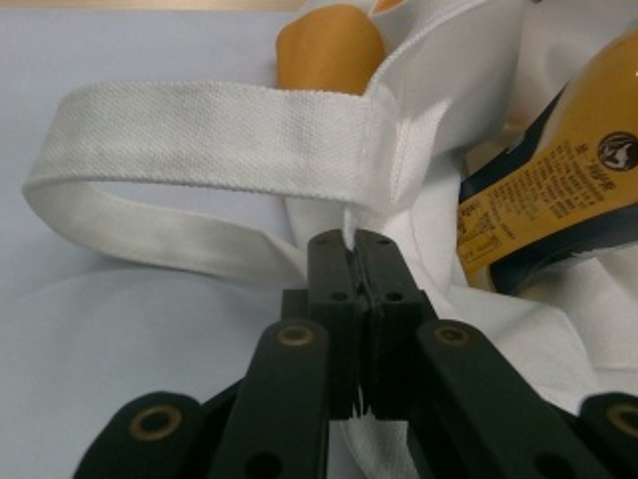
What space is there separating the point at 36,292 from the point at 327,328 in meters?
0.126

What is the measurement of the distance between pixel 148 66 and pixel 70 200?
104 mm

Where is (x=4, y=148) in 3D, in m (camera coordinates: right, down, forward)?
(-0.126, -0.036, 0.169)

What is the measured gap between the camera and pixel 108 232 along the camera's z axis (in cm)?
15.9

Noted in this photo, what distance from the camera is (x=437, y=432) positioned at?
0.225ft

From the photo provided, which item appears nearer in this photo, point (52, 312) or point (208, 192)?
point (52, 312)

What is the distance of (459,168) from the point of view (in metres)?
0.179

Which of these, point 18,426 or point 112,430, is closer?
point 112,430

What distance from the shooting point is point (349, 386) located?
0.268 feet

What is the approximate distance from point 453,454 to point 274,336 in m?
0.032

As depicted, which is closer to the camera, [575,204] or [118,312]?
[575,204]

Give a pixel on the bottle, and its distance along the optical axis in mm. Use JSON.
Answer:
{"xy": [603, 170], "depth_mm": 122}

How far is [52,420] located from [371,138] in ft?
0.451

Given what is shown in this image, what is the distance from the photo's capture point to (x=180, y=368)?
0.525ft

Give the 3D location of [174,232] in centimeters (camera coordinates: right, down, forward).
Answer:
(-5.8, -0.3, 17.1)

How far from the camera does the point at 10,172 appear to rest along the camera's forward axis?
0.545 ft

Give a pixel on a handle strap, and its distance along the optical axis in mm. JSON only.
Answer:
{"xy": [214, 130], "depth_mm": 78}

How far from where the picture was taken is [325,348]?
2.71 inches

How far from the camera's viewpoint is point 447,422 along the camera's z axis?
0.202ft
